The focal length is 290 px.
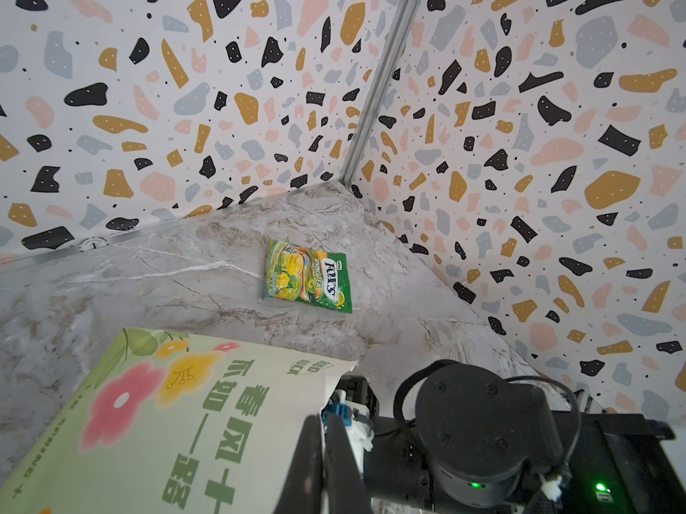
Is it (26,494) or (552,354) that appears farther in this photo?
(552,354)

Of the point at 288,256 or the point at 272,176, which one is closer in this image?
the point at 288,256

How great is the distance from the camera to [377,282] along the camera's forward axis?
60.7cm

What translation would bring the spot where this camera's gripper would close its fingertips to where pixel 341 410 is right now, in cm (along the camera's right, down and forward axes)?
(0.3, 5.6, 12.2)

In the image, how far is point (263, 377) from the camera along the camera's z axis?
19.0 cm

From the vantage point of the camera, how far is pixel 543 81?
52.8cm

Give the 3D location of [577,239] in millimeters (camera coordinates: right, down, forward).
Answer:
(434, -29, 558)

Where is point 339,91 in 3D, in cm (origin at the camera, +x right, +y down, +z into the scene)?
(-0.9, -33.9, 64.3)

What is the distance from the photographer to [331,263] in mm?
568

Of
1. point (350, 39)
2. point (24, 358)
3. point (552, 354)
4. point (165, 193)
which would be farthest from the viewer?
point (552, 354)

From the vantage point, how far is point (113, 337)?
0.368 meters

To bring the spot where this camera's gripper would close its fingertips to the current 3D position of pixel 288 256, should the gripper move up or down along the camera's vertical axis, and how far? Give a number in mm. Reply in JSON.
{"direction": "up", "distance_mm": 54}

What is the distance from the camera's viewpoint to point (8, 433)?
0.275m

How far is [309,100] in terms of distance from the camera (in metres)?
0.602

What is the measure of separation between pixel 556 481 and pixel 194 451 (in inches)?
7.73

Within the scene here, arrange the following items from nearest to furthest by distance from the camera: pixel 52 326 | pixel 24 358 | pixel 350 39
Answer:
pixel 24 358 → pixel 52 326 → pixel 350 39

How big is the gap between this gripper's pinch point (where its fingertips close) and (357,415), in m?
0.152

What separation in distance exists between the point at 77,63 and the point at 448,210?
67.6cm

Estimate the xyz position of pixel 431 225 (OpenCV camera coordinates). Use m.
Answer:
(0.218, -0.071, 0.735)

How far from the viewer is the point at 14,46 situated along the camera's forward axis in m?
0.287

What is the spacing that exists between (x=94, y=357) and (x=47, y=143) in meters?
0.262

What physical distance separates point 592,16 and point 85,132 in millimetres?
755

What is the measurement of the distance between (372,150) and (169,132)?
0.488m

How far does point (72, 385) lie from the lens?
1.050 feet

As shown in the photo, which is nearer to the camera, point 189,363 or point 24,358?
point 189,363

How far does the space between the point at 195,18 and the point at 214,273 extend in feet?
1.118

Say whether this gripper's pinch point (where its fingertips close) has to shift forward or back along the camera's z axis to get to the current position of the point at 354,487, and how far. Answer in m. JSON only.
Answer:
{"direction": "back", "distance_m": 0.029}
